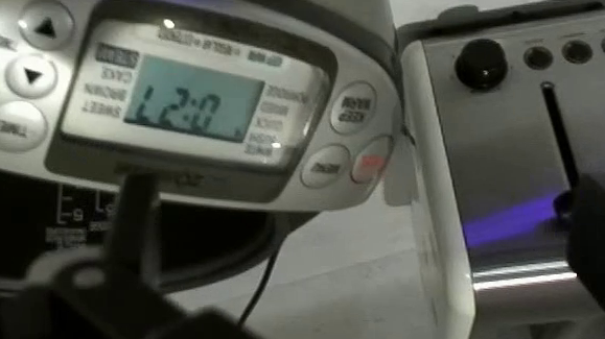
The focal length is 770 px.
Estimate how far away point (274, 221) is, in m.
0.356
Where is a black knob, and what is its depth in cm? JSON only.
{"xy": [479, 66], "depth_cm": 44.6}
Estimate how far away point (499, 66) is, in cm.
44.4
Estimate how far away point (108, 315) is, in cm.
10.6
